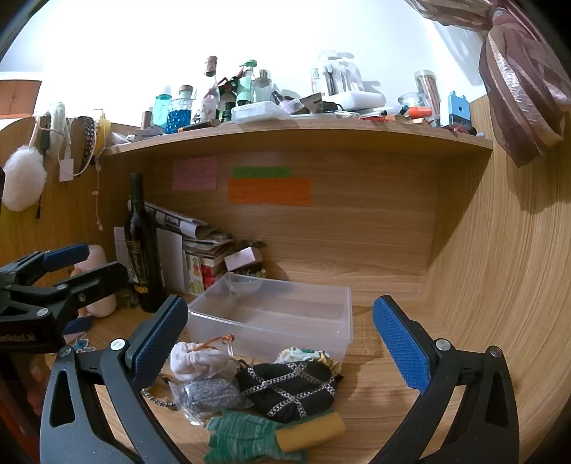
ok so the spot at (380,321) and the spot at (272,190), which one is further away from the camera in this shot the spot at (272,190)
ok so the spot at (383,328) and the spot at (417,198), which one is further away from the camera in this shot the spot at (417,198)
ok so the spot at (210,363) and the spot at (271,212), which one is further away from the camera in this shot the spot at (271,212)
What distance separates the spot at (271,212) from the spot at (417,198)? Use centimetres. ~35.9 centimetres
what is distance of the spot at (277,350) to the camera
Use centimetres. ~29.1 centimetres
